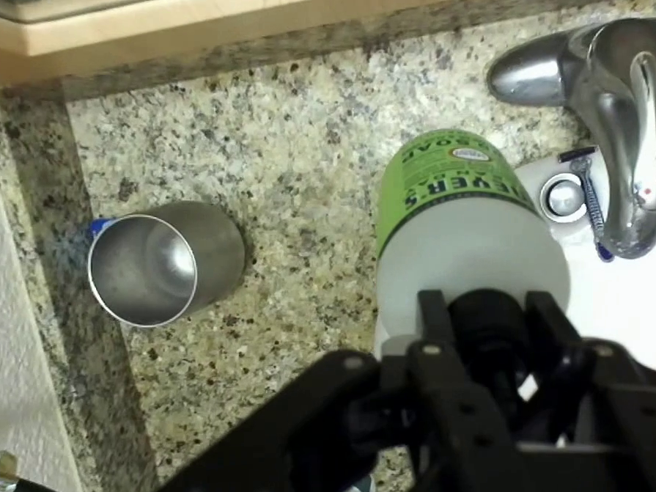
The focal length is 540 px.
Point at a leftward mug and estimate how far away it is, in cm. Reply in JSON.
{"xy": [207, 246], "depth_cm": 38.5}
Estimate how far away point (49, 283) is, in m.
0.414
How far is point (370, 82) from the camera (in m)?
0.440
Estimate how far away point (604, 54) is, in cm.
35.1
